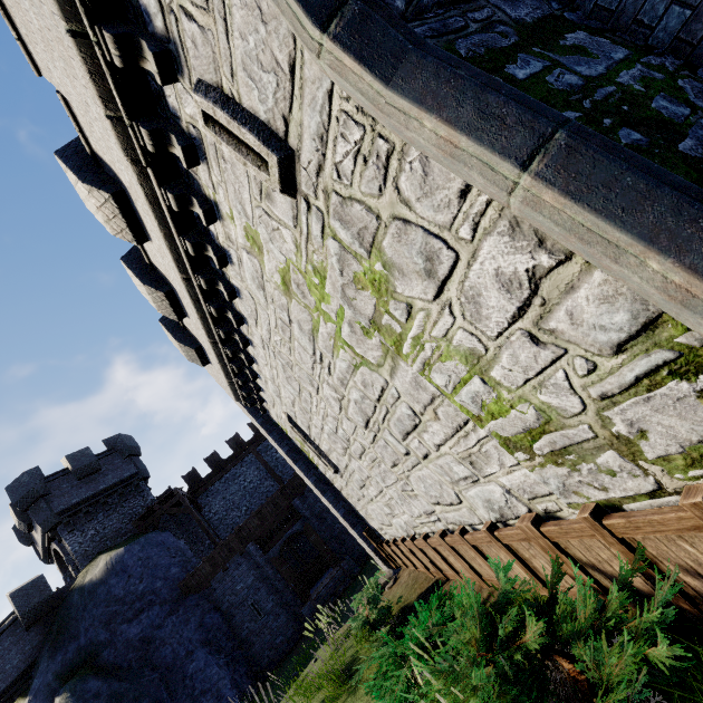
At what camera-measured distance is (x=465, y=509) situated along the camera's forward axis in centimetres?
550

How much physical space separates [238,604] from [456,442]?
60.0 feet

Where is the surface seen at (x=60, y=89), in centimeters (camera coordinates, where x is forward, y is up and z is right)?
(583, 429, -478)

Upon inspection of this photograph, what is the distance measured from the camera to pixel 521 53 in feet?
8.82

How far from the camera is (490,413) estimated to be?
3558 millimetres

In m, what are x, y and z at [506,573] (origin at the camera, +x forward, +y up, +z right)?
(3.33, -2.06, 1.43)

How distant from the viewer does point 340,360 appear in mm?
5562

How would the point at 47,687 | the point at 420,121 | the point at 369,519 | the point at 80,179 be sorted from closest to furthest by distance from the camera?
the point at 420,121
the point at 80,179
the point at 369,519
the point at 47,687

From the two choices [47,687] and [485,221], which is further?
[47,687]

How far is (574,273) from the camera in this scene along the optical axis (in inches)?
84.5

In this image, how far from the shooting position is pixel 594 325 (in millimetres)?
2246

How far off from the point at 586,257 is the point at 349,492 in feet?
35.2

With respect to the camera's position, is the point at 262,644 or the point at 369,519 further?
the point at 262,644

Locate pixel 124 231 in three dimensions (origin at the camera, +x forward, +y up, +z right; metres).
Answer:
(7.65, 2.58, -4.89)

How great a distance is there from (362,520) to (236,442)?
62.6 feet

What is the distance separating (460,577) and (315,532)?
13.1 metres

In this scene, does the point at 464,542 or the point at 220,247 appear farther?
the point at 220,247

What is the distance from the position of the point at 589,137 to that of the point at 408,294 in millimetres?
1817

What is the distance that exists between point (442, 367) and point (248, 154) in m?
3.01

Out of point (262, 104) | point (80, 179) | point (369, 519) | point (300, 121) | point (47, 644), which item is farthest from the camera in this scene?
point (47, 644)

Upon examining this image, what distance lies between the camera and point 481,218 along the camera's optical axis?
7.75 ft

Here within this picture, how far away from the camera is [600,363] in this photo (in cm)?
237

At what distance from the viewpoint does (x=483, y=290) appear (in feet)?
8.88
